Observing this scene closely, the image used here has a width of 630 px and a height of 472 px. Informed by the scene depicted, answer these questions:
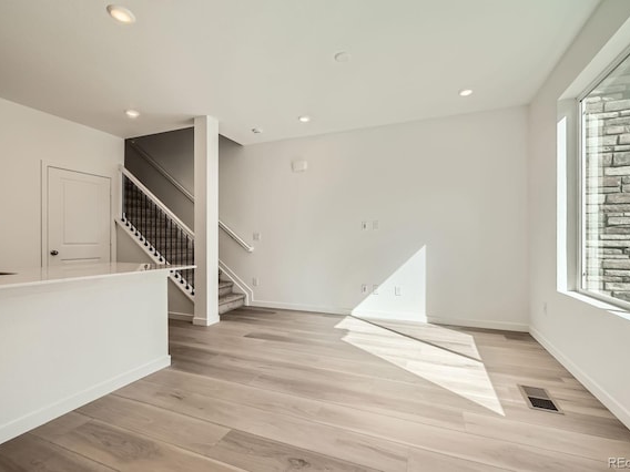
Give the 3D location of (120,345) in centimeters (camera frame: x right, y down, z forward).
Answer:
(-152, 86, 222)

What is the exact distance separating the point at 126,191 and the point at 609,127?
6.46m

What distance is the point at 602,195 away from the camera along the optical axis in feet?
6.95

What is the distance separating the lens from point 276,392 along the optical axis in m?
2.05

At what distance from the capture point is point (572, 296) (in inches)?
89.0

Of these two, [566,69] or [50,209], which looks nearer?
[566,69]

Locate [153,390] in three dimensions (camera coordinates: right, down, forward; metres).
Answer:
(-1.21, 1.17, 2.12)

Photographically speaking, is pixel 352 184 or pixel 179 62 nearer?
pixel 179 62

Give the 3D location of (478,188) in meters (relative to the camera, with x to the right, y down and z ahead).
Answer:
(2.13, -0.61, 3.49)

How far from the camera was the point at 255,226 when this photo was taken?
4.79 m

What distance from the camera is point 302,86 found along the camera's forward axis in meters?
2.92

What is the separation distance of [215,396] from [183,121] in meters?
3.50

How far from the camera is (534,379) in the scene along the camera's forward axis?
7.07 ft

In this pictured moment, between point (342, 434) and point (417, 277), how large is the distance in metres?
2.59

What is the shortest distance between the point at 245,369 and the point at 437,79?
3.33 m

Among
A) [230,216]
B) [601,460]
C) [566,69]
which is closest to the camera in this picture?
[601,460]

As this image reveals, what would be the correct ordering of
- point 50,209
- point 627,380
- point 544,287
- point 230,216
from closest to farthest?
point 627,380 → point 544,287 → point 50,209 → point 230,216

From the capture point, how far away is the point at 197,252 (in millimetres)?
3739

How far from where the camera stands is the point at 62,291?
1.90 meters

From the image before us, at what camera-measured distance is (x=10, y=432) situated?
1633 mm

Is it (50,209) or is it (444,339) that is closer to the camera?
(444,339)

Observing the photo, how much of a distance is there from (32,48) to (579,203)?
16.0 ft

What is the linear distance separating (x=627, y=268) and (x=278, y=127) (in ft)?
13.0
